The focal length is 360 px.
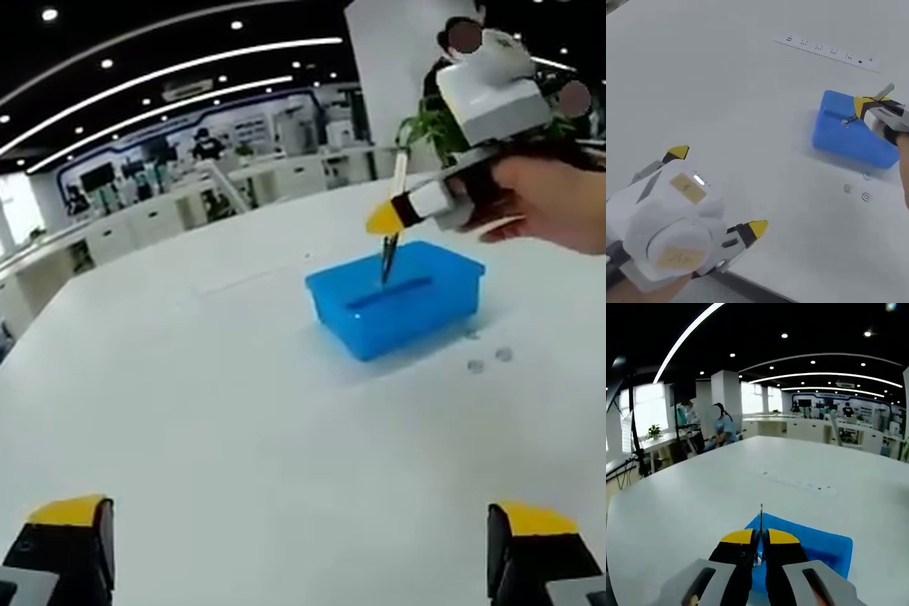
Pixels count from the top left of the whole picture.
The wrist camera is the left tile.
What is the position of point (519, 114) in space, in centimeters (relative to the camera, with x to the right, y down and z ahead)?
(13.0, -11.8, 16.4)

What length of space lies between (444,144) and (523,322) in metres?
0.506

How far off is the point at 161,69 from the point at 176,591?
5063 mm

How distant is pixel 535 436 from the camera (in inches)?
8.05

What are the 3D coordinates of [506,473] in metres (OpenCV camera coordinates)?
(0.136, 0.110, 0.188)

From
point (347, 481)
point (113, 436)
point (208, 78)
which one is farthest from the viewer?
point (208, 78)

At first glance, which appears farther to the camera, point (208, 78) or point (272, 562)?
point (208, 78)

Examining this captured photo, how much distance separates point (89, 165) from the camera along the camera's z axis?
4.531 meters

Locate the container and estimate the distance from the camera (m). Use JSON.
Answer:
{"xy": [397, 305], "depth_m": 0.311}

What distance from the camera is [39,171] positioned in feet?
14.079

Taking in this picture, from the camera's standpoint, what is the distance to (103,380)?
39.9 cm

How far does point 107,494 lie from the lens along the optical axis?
23.6 cm

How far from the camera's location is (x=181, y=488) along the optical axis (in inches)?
9.28

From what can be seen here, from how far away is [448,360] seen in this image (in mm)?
302

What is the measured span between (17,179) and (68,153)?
0.942 meters

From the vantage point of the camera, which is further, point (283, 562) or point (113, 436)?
point (113, 436)

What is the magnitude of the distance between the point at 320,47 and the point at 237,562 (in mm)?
5841

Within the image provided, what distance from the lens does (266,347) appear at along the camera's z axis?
386 millimetres
